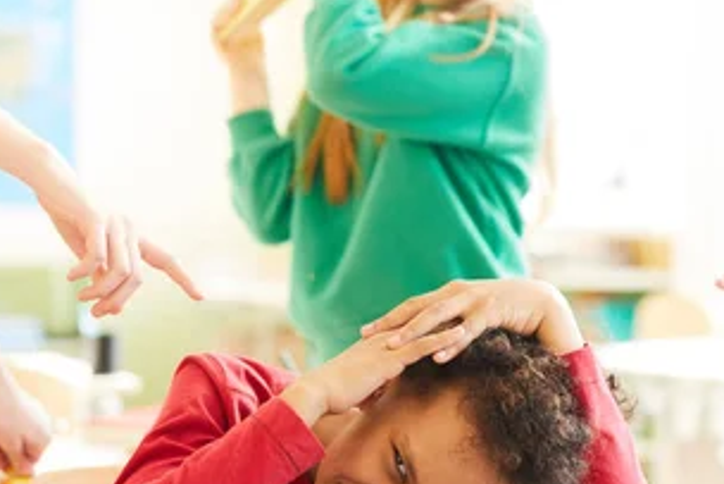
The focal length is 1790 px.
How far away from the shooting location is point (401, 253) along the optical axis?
2.12 meters

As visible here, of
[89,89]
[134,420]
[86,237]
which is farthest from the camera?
[89,89]

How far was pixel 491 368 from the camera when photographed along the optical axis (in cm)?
151

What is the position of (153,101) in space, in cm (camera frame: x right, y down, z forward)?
(-96, -65, 825)

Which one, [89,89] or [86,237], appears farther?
[89,89]

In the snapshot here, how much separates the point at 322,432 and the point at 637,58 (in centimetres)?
524

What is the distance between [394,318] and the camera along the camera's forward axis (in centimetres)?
155

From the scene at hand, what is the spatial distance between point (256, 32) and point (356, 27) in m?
0.24

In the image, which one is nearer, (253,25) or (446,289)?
(446,289)

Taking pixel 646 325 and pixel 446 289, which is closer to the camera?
pixel 446 289

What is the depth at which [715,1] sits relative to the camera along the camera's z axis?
6091 millimetres

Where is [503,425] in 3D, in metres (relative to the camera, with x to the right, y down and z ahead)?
(0.12, 0.15, 1.46)

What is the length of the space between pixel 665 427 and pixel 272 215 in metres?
2.63

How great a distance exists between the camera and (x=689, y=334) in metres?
5.21

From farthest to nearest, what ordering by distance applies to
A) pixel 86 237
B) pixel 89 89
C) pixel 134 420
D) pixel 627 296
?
pixel 89 89 > pixel 627 296 > pixel 134 420 > pixel 86 237

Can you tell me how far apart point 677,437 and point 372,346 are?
3.38m

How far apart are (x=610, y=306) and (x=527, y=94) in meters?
4.48

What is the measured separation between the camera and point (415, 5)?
2.32 metres

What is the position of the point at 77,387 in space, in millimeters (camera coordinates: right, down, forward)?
(-533, 272, 3371)

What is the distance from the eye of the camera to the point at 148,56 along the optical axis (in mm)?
8236

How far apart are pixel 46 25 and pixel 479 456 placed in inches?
268

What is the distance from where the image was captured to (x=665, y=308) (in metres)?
5.32

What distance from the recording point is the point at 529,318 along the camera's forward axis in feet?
5.30
